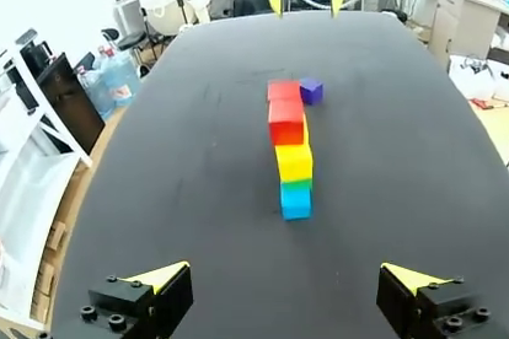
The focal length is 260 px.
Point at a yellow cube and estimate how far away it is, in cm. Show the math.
Pixel: (294, 157)
Opposite edges: (292, 146), (298, 180)
Span in pixels = √((298 - 292)² + (180 - 146)²) = 35 px
Actual span ≈ 3.2 cm
Depth = focal length · actual span / span in pixels = 260 · 3.2 / 35 = 23.8 cm
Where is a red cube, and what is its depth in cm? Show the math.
Pixel: (287, 112)
Opposite edges: (285, 99), (287, 143)
Span in pixels = √((287 - 285)² + (143 - 99)²) = 44 px
Actual span ≈ 4.0 cm
Depth = focal length · actual span / span in pixels = 260 · 4.0 / 44 = 23.6 cm
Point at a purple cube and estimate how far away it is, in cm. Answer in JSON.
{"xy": [311, 87], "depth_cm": 38.6}
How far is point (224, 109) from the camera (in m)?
0.42
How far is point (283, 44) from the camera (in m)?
0.55
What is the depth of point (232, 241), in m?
0.28
